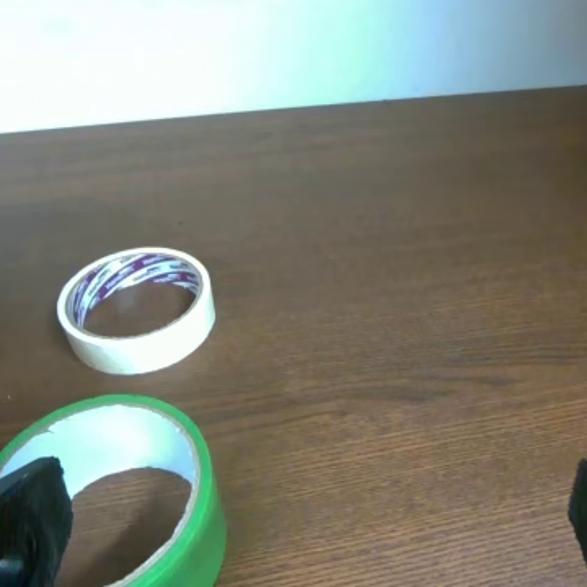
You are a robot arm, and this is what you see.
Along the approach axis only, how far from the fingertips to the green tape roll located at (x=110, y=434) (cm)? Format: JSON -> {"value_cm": 11.6}
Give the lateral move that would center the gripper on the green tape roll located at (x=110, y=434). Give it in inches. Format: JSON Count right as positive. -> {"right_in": -3.8}
